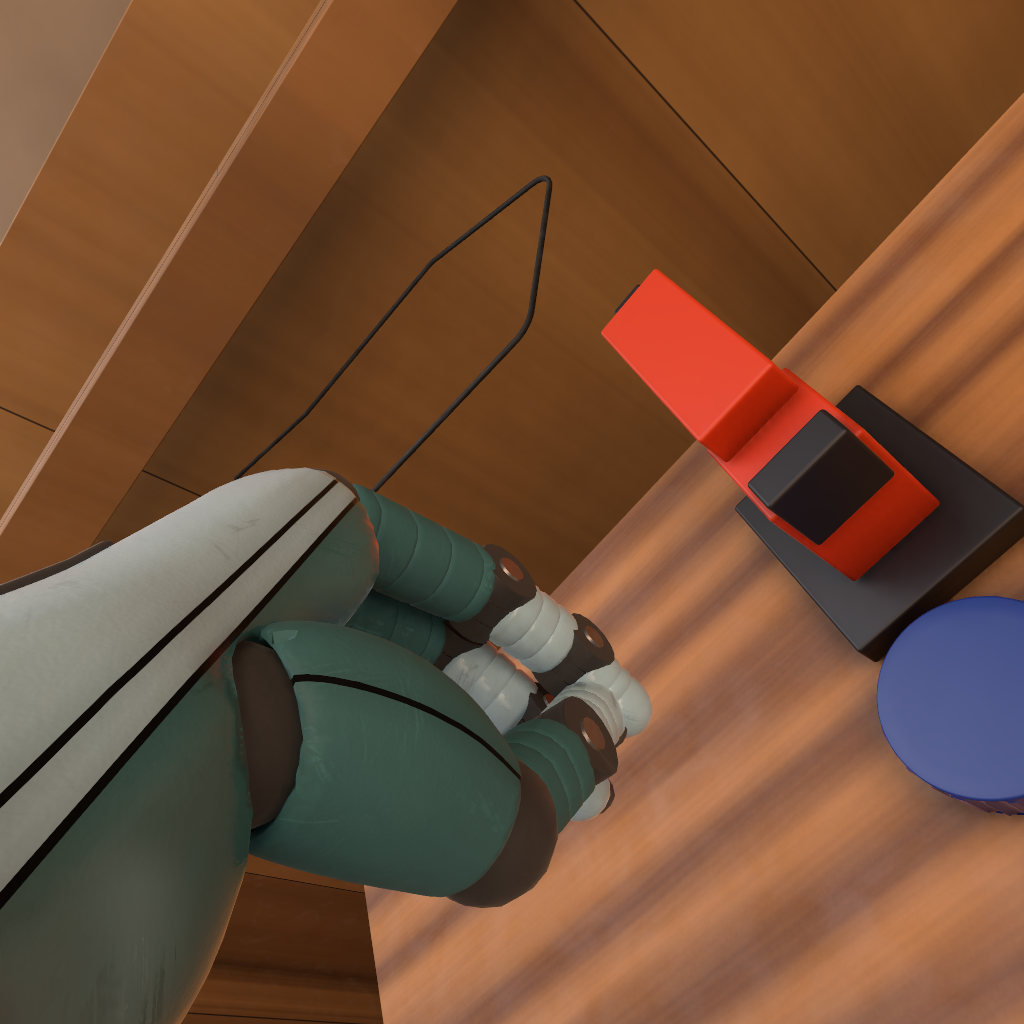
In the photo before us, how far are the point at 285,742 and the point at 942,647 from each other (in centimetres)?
32.1

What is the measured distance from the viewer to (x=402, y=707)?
8.4cm

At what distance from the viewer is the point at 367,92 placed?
0.857 m

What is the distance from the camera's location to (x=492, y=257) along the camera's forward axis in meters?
1.206

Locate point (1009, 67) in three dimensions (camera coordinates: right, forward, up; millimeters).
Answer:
(779, 1261, 696)

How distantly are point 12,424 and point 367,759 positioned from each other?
1289 mm

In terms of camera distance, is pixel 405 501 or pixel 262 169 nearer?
pixel 262 169

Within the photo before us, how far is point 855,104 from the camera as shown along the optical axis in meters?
1.226

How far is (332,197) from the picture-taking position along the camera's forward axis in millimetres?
1096

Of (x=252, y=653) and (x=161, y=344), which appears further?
(x=161, y=344)

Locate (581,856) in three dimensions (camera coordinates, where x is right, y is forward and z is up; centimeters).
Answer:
(3.9, 45.2, -19.3)

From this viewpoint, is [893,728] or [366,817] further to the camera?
[893,728]

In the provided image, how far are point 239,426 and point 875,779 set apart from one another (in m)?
1.098

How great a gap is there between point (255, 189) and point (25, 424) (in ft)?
1.805

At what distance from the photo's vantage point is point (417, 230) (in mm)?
1153

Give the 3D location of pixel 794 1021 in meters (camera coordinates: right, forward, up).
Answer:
(0.118, 0.335, -0.212)

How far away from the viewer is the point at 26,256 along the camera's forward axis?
103.5cm

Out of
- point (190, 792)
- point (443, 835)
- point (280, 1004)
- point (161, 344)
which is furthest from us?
point (280, 1004)

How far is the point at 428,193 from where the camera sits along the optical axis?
1.128 metres

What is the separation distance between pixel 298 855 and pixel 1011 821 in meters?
0.322

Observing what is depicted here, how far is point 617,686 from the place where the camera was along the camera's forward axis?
5.92 inches

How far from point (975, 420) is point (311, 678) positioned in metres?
0.395

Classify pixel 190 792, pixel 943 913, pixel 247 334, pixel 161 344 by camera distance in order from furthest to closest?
pixel 247 334 → pixel 161 344 → pixel 943 913 → pixel 190 792
